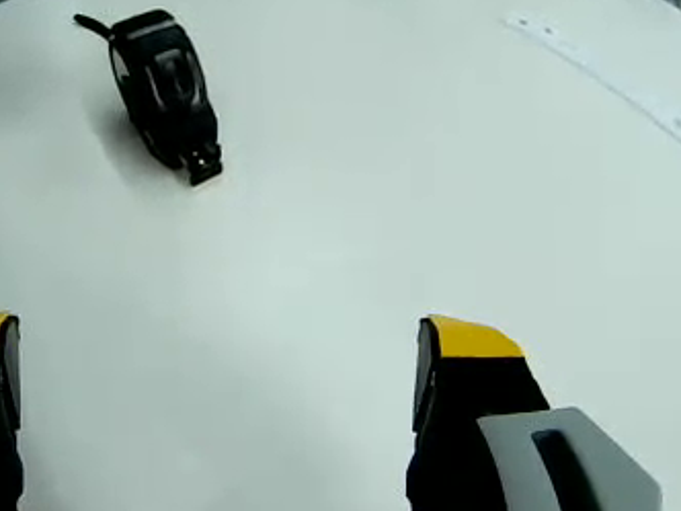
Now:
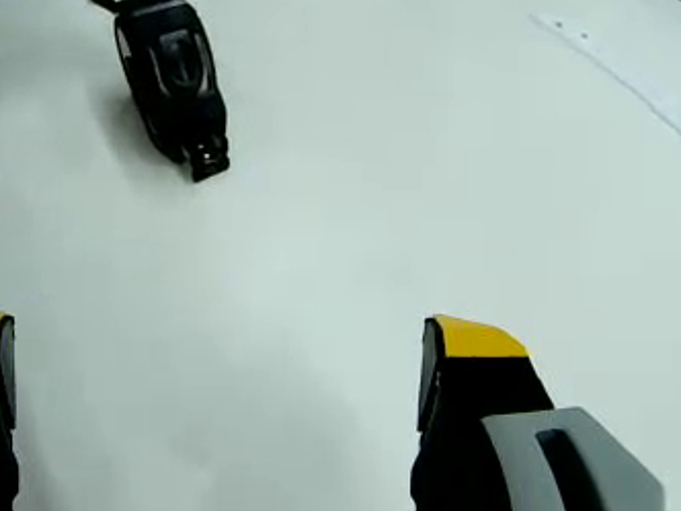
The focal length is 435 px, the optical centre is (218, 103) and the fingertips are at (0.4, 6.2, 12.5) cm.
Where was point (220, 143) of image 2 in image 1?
[213, 150]
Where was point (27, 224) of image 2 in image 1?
[37, 234]
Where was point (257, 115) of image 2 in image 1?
[246, 126]
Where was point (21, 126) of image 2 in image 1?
[19, 142]
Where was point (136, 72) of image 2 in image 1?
[132, 89]
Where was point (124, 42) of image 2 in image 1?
[120, 62]
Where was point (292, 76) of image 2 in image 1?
[275, 87]
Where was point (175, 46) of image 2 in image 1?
[170, 64]
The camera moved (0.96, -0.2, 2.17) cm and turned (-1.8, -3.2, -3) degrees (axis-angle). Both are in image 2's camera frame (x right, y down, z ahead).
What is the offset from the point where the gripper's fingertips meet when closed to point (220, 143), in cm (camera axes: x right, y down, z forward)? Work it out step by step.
Same point in image 1: (213, 150)
Lens distortion: small
Without the rotation = (213, 150) rotated by (1.8, 3.2, 3) degrees = (235, 137)
Disparity in x = 235 - 220 = 15 px
Pixels from centre = 235 - 218 = 17 px
Depth = (focal length * move right - pixels from centre * move ahead) / disparity = (435 * 0.96 - 17 * 2.17) / 15 = (417.6 - 36.89) / 15 = 380.71 / 15 = 25.4 cm
Right of the camera = (x - centre x) * depth / focal length = (220 - 218) * 25.4 / 435 = 0.1 cm
Down from the camera = (y - centre y) * depth / focal length = (143 - 103) * 25.4 / 435 = 2.3 cm
Offset = (right, down, depth) - fingertips = (0.1, 2.3, 25.4) - (0.4, 6.2, 12.5) = (-0.3, -3.9, 12.9) cm
Would closing now pinch that exact spot? no
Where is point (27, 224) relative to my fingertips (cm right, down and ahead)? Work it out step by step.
Same point in image 1: (37, 234)
Lens distortion: large, but it has little effect on this depth
Without the rotation = (37, 234) rotated by (1.8, 3.2, 3) degrees = (60, 208)
Disparity in x = 60 - 27 = 33 px
Pixels from centre = 60 - 218 = -158 px
Depth = (focal length * move right - pixels from centre * move ahead) / disparity = (435 * 0.96 - (-158) * 2.17) / 33 = (417.6 - (-342.86)) / 33 = 760.46 / 33 = 23.0 cm
Right of the camera ~ -11.2 cm
Down from the camera ~ 7.1 cm
Offset = (right, down, depth) - fingertips = (-11.2, 7.1, 23.0) - (0.4, 6.2, 12.5) = (-11.6, 0.9, 10.5) cm
Would closing now pinch that exact spot? no
